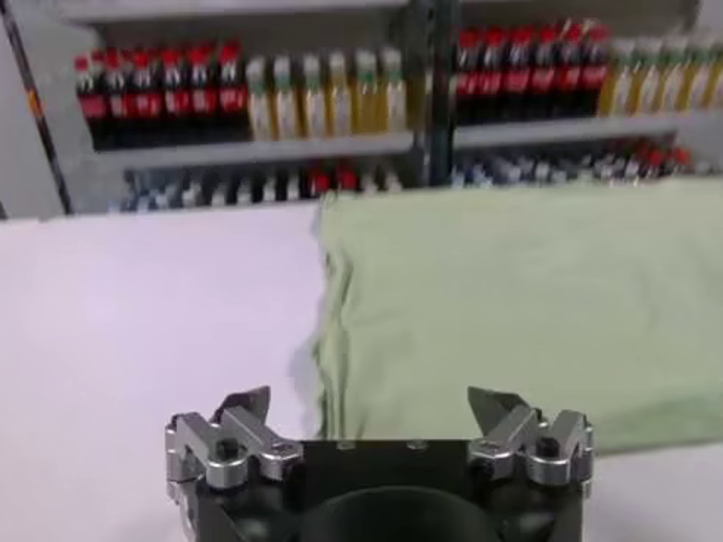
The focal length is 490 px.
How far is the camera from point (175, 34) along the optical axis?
112.9cm

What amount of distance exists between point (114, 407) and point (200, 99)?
0.918 meters

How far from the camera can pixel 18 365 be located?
12.71 inches

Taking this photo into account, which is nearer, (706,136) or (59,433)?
(59,433)

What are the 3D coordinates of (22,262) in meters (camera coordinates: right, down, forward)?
(-0.306, -0.007, 0.422)

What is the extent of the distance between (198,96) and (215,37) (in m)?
0.192

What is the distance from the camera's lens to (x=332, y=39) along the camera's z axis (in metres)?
1.166

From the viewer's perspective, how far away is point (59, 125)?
1.163 m

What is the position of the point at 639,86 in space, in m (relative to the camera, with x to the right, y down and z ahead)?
(0.663, -0.440, 1.172)

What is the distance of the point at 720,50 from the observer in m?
1.189

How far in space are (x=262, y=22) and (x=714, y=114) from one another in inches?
44.50

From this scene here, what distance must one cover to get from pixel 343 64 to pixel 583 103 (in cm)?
58.5

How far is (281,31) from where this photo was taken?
1159 millimetres

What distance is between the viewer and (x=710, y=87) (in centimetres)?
120.0

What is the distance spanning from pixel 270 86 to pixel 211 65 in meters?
0.139

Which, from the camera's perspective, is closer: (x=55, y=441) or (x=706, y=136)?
(x=55, y=441)

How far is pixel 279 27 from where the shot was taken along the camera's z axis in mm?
1154

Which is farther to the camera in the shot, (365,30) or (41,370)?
(365,30)

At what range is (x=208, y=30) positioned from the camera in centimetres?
113.4

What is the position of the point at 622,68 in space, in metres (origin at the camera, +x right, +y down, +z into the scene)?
(0.606, -0.471, 1.143)

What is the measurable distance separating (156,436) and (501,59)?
1104 millimetres
